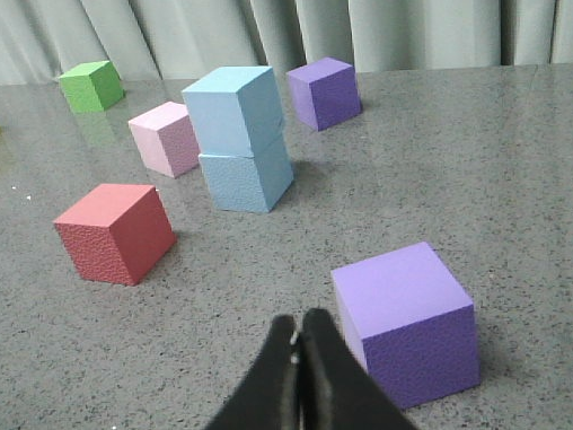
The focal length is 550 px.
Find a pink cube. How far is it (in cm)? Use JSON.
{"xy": [162, 133], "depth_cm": 59.3}
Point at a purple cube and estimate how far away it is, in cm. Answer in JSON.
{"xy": [406, 312], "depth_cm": 28.7}
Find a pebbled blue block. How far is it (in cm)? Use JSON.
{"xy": [234, 103], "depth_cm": 45.8}
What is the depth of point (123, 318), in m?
0.43
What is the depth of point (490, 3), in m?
0.67
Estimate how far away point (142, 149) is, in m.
0.64
